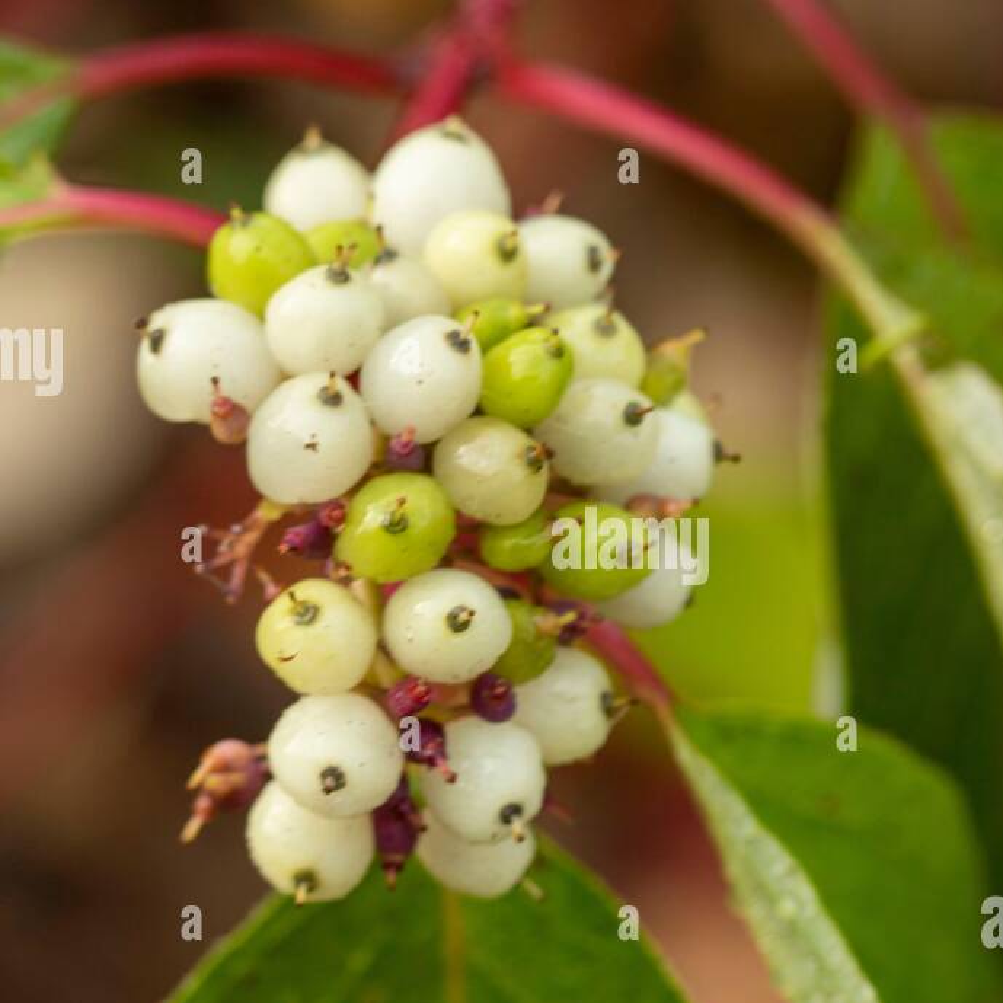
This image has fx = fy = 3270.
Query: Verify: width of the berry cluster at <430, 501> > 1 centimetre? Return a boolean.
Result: True
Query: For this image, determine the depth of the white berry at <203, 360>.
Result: About 16.5 centimetres
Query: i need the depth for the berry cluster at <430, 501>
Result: About 16.0 centimetres
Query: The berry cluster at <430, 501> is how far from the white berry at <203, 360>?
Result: About 1.5 centimetres
